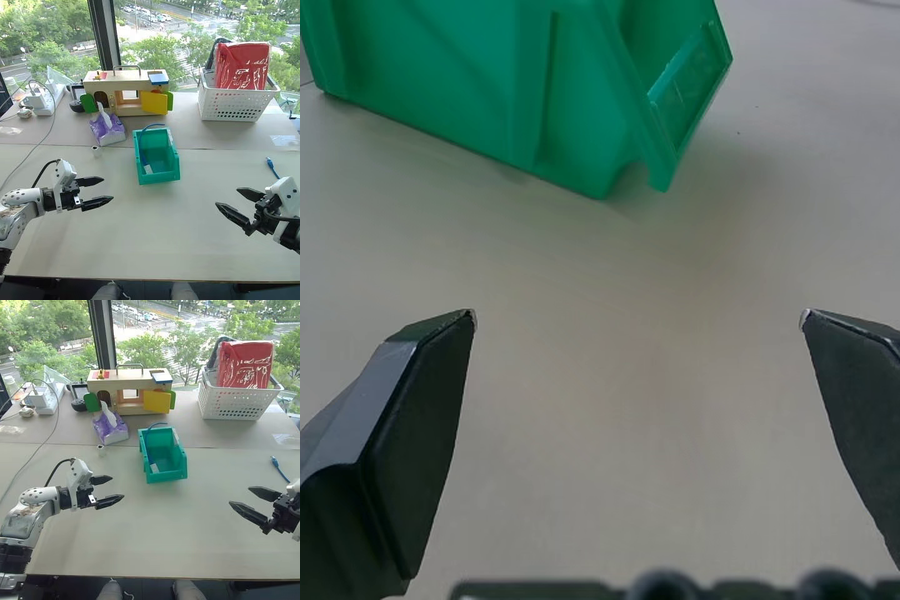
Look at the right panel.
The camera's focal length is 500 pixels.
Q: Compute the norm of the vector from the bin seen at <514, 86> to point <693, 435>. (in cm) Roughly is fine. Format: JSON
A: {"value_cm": 13}
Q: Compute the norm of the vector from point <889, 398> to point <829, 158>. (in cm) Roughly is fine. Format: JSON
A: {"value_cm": 22}
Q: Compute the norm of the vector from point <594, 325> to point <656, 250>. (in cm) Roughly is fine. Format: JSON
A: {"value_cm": 5}
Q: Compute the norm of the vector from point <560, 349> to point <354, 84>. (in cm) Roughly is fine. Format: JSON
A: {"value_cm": 15}
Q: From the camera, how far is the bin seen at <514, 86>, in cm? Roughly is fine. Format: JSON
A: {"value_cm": 18}
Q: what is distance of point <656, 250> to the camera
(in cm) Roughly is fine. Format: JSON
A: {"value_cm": 19}
